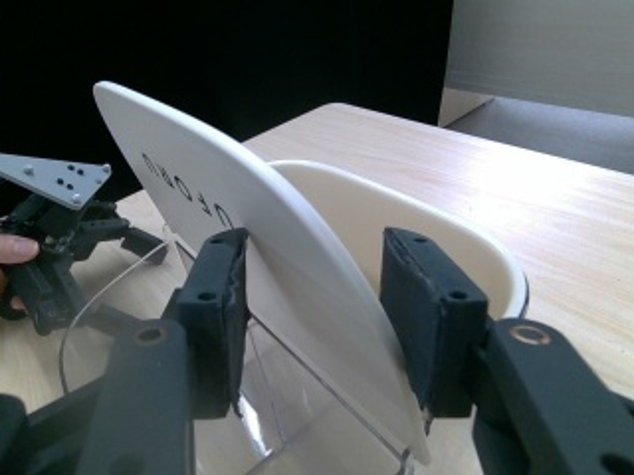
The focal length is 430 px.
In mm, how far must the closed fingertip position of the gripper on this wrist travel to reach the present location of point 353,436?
181

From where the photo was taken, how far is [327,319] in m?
0.11

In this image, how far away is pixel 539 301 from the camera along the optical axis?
0.32 metres

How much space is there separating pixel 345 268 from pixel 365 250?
0.14 metres

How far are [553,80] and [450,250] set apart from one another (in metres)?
1.69

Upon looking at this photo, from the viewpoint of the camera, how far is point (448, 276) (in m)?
0.08

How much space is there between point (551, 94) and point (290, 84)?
102.0 centimetres

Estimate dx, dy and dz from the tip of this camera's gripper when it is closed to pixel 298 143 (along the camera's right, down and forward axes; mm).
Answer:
(-26, -136, 482)

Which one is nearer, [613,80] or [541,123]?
[613,80]

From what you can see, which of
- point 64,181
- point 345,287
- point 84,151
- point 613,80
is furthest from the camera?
point 613,80

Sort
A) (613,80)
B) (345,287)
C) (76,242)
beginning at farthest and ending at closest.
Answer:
(613,80)
(76,242)
(345,287)

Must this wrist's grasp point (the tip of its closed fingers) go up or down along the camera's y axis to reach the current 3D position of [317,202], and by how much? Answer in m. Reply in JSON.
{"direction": "up", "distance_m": 0.026}

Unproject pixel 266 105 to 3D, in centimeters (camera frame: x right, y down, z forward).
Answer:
(-13.3, -34.3, 111.1)

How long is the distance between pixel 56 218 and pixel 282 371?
199mm

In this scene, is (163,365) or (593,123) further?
(593,123)

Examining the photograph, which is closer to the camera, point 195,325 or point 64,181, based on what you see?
point 195,325

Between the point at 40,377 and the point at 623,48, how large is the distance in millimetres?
1718

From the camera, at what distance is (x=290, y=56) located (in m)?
1.10

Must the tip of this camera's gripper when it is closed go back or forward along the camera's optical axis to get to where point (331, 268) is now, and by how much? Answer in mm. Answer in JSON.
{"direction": "back", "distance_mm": 25}

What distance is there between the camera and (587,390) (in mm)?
59

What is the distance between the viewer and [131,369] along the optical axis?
59 millimetres

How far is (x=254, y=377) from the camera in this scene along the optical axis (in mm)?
294

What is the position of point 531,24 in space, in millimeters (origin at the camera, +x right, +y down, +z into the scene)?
(730, -729, 1532)

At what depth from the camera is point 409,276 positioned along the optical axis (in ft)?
0.29

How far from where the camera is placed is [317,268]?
0.304ft

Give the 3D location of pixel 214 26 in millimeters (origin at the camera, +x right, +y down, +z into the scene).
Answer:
(-228, -469, 936)

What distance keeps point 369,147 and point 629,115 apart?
4.393ft
